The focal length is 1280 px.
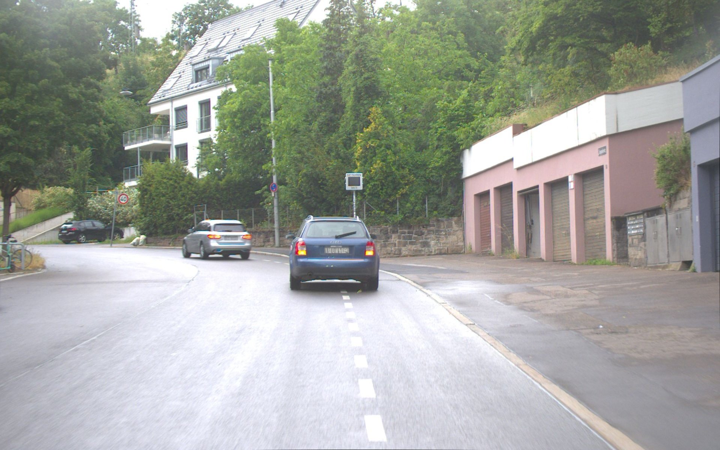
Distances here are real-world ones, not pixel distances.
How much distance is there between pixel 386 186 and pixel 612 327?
109 ft

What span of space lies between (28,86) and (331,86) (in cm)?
1330

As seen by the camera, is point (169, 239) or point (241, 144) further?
point (169, 239)

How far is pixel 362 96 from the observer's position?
50.8 metres

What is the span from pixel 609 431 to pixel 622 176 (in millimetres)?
23991

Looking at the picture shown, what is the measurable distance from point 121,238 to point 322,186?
1089 inches

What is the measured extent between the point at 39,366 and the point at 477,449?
559 cm

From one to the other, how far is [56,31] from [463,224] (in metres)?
16.4

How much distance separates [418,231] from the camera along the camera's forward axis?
4849 cm

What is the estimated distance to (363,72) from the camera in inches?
1997

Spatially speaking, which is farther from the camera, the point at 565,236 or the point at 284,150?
the point at 284,150

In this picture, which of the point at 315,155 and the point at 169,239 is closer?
the point at 315,155

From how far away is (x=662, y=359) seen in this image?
489 inches

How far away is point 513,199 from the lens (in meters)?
43.7

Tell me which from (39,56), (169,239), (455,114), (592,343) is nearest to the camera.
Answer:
(592,343)

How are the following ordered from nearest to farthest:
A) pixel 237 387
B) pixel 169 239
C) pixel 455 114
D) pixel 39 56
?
pixel 237 387, pixel 39 56, pixel 455 114, pixel 169 239

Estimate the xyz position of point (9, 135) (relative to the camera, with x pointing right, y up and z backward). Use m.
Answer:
(-12.12, 2.94, -44.69)

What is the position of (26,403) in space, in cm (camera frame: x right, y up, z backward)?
(-253, -139, -984)

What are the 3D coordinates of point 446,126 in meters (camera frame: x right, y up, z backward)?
(3.37, 3.53, -48.57)

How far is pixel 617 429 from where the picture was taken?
8659 millimetres

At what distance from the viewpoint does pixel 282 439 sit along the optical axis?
8.40 meters

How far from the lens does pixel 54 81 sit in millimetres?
43895

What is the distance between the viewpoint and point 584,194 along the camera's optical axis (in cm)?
3496
